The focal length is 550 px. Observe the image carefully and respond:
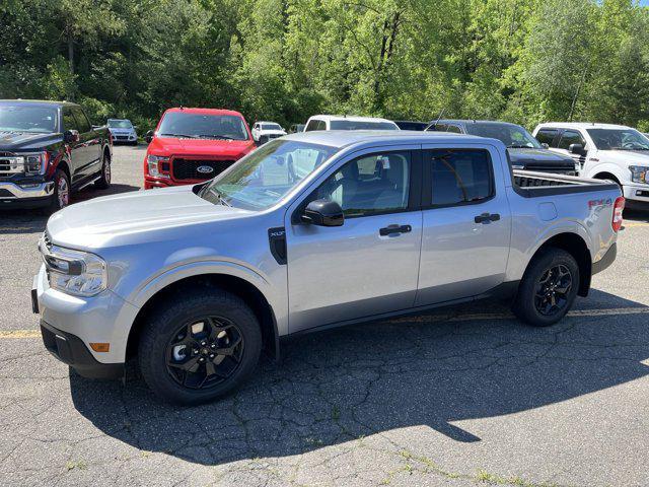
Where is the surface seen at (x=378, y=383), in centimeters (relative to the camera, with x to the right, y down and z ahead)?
(39, 101, 400)

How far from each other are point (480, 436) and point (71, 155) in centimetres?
845

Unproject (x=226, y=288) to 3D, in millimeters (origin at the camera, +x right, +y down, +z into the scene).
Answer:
(-655, 302, 3705)

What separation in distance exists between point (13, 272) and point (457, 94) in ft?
114

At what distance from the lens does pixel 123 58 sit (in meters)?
42.1

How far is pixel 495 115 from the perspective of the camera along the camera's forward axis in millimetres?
38156

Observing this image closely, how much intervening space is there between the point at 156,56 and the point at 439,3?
19.1 m

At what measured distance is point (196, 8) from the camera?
3769 cm

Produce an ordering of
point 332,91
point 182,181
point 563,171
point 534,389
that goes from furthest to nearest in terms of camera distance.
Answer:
1. point 332,91
2. point 563,171
3. point 182,181
4. point 534,389

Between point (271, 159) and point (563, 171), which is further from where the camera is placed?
point (563, 171)

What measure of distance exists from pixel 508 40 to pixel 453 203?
1573 inches

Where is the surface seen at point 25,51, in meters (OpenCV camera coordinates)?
(-20.98, -13.50, 38.88)

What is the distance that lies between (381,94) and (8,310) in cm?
2912

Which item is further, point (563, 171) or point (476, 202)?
point (563, 171)

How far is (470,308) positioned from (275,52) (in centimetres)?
4432

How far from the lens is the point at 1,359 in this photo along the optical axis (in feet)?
13.5

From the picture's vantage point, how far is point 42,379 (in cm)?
388

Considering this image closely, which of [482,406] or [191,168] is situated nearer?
[482,406]

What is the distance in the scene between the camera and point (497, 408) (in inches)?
147

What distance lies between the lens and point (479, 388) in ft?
13.1

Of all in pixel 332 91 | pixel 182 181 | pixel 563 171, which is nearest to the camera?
pixel 182 181

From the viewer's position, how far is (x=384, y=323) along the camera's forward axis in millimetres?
5098

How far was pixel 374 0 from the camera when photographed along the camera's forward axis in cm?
3039
